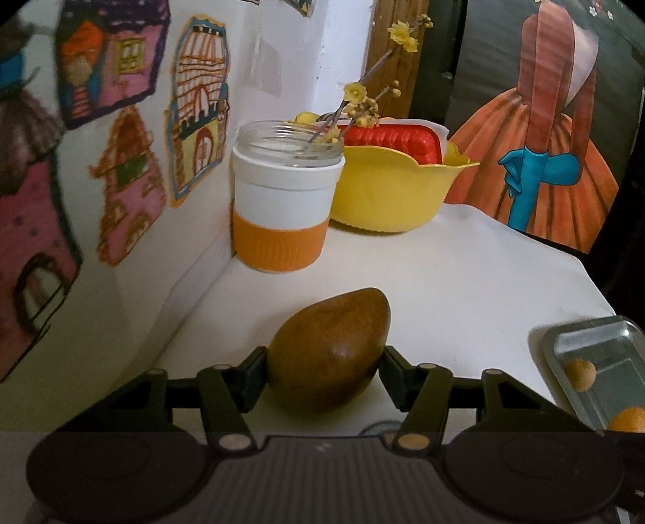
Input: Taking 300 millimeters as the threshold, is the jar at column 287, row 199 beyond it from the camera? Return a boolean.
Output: False
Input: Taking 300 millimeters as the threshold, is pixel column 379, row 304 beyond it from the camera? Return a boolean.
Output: False
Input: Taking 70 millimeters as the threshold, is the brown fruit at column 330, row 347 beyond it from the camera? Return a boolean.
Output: True
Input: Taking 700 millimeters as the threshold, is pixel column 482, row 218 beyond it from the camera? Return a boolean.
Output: False
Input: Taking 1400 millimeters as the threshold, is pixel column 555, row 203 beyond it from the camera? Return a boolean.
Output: False
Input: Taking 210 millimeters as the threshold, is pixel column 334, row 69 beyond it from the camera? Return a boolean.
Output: True
